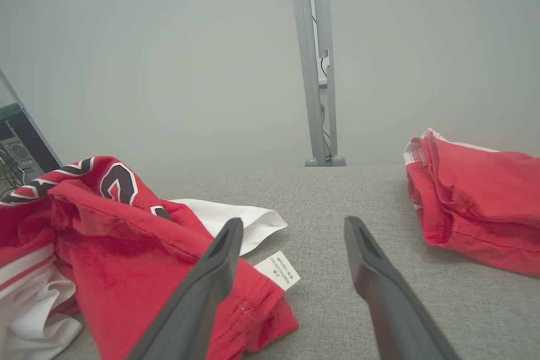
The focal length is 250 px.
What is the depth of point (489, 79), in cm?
53.6
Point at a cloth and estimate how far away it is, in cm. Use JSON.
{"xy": [83, 227], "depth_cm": 17.4}
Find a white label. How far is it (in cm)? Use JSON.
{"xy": [275, 267], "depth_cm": 17.4}
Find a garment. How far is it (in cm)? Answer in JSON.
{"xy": [509, 211], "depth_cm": 17.7}
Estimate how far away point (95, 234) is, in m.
0.173
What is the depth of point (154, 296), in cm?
15.4
